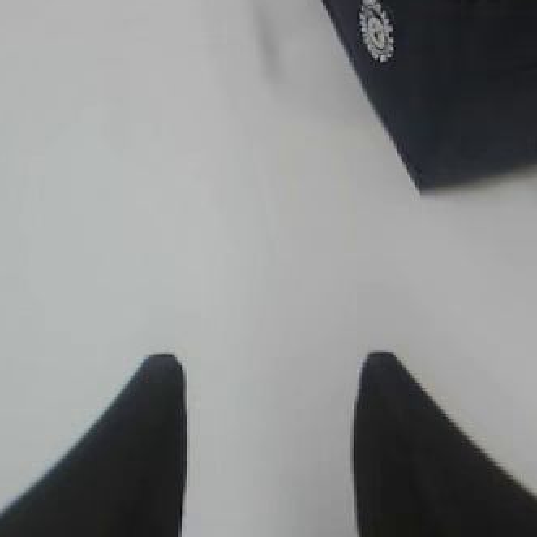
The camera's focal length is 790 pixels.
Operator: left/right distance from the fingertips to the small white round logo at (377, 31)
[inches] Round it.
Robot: 2 inches right.
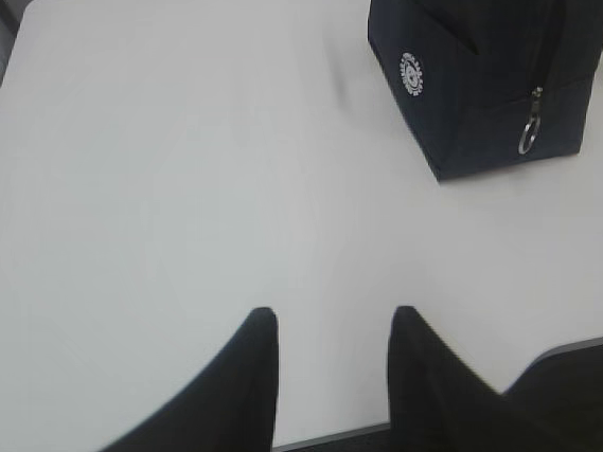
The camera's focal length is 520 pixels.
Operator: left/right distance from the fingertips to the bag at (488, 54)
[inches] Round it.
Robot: 4 inches right.
